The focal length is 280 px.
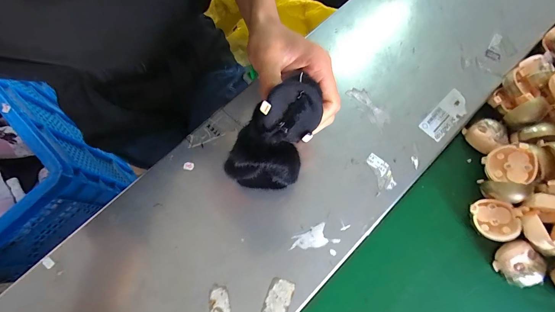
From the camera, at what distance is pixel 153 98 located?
440mm

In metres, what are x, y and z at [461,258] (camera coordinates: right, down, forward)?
(0.224, 0.124, 0.336)

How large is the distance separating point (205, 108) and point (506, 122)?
0.432m

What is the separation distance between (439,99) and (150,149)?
43.9 centimetres

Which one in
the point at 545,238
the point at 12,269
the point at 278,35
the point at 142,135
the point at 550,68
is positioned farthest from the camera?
the point at 12,269

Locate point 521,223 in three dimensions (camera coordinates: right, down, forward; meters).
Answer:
(0.282, 0.078, 0.319)

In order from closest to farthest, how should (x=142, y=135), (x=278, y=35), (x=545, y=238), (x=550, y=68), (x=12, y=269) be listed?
(x=278, y=35), (x=545, y=238), (x=550, y=68), (x=142, y=135), (x=12, y=269)

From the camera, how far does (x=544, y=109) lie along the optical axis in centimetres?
33.9

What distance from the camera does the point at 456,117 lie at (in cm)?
35.7

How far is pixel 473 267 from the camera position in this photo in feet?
1.086

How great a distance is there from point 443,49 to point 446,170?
17.4cm

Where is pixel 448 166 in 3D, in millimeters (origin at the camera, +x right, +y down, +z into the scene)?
(229, 14, 371)

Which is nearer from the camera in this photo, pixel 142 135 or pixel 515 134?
pixel 515 134

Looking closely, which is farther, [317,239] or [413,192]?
[413,192]

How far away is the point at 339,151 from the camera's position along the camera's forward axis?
13.74 inches

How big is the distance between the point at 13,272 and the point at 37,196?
188mm

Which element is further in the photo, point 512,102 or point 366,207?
point 512,102

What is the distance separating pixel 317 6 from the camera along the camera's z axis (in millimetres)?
498

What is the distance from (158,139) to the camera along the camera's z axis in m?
0.451

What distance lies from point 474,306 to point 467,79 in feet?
0.932

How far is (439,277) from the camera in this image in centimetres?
33.3

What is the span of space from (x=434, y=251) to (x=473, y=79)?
0.235 m

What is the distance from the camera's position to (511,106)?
1.184 ft
